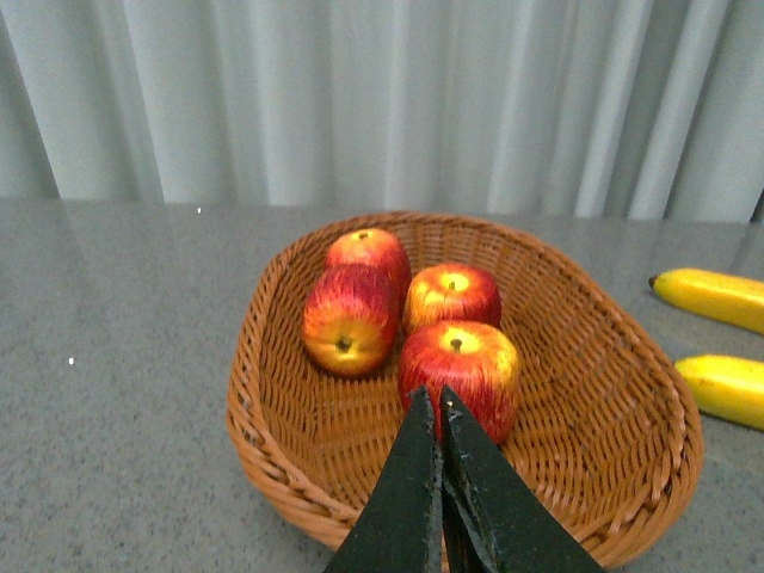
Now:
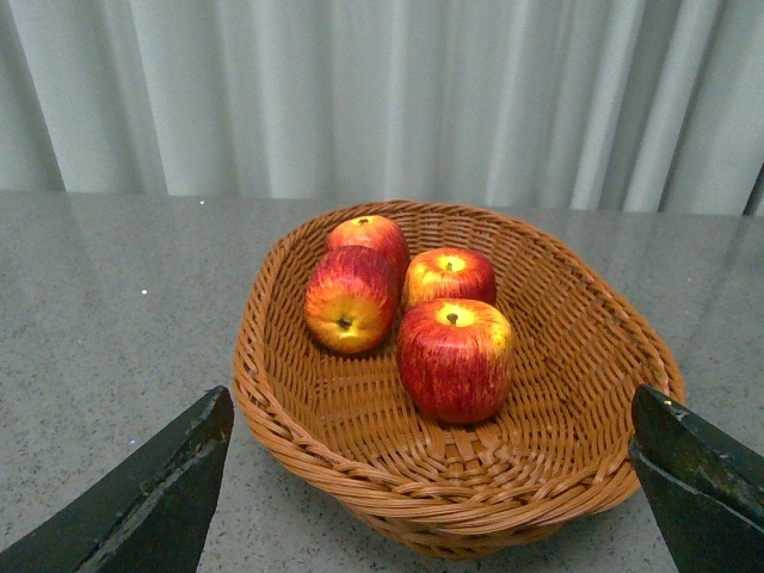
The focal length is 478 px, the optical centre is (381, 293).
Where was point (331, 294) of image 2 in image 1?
[329, 315]
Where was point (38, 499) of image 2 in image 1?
[23, 536]
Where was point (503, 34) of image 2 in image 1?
[506, 38]
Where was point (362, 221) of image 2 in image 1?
[362, 236]
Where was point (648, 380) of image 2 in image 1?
[662, 411]
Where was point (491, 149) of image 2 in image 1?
[493, 155]
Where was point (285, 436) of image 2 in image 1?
[281, 479]
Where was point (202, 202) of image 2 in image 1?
[199, 210]
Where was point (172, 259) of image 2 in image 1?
[167, 271]
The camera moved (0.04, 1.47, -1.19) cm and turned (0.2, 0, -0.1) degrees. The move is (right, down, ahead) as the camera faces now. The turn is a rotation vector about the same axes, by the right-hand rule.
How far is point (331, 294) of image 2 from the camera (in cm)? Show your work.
In image 1: (329, 315)
Lens distortion: small
Without the rotation = (329, 315) rotated by (-0.2, 0, 0.1) degrees = (329, 317)
Shift in y = 317 - 294 = 23 px
Pixels from centre = 317 - 293 = 24 px
Depth = (focal length * move down - pixels from centre * move ahead) / shift = (478 * 1.47 - 24 * (-1.19)) / 23 = (702.66 - (-28.56)) / 23 = 731.22 / 23 = 31.8 cm
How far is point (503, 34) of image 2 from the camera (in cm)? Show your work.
In image 1: (506, 38)
Lens distortion: small
Without the rotation = (506, 38) rotated by (-0.2, 0, 0.1) degrees = (506, 40)
Shift in y = 40 - 34 = 6 px, too small to triangulate
Estimated depth ~ 57.5 cm
